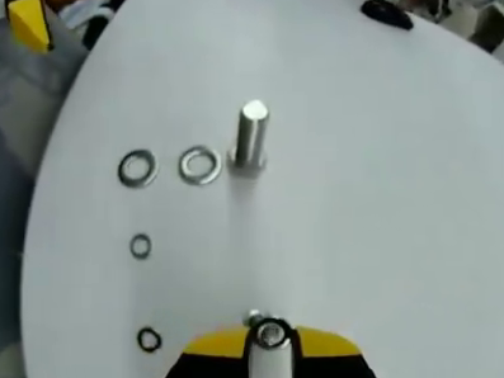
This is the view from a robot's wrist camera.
### I'm wondering whether the small washer at [193, 178] is less wide than 2 centimetres.
No.

### What's the range from the camera to the small washer at [193, 178]? A rough figure will do. Say it as you would aloud.
Twenty-one centimetres.

